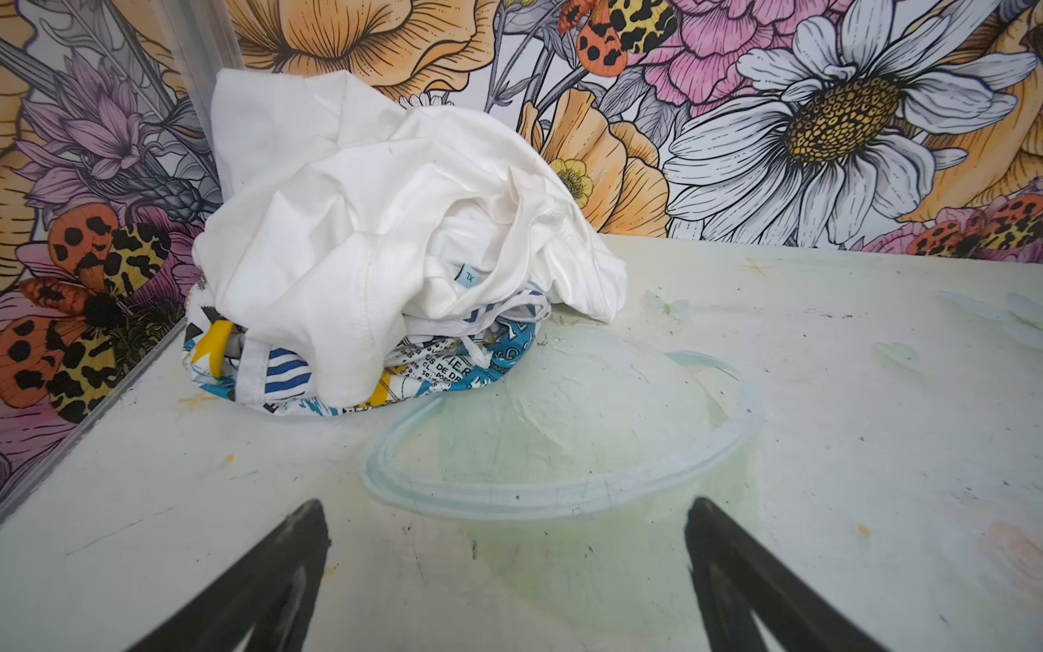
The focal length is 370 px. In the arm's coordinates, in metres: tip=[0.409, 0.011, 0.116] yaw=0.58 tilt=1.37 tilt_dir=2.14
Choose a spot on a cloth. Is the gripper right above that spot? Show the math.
Cloth: pixel (378, 200)
Where the gripper would land: (491, 643)
Gap right in the picture ≈ -0.073 m
Gap up in the picture ≈ 0.158 m
Picture right, in the arm's axes = (cos(yaw), sin(yaw)) = (cos(0.58), sin(0.58)) = (0.836, 0.548)
Picture up, in the arm's axes = (-sin(yaw), cos(yaw)) = (-0.548, 0.836)
Move = gap right × picture right + gap up × picture up = -0.073 × (0.836, 0.548) + 0.158 × (-0.548, 0.836) = (-0.148, 0.092) m
Goal = tip + move = (0.409, 0.011) + (-0.148, 0.092) = (0.261, 0.103) m
Length of the move = √((-0.148)² + 0.092²) = 0.174 m
Lined up (within 0.02 m)? 0.174 ≥ 0.02, so no
